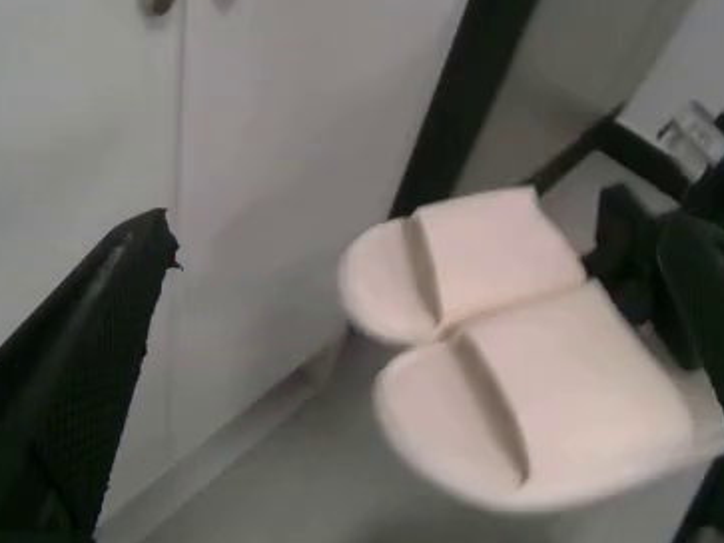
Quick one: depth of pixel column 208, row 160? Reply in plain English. The camera is 26.1 cm from pixel column 208, row 160.
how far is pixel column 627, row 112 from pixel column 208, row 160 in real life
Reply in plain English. Best guess: 116.8 cm.
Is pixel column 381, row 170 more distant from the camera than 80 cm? No.
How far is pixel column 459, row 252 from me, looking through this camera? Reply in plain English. Looks like 38.1 cm.
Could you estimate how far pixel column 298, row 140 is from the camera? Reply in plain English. Maybe 30.6 cm.
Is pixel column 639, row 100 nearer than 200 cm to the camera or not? Yes.
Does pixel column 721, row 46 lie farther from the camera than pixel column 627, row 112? No.
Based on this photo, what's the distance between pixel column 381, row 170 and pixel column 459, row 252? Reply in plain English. ~6.9 cm
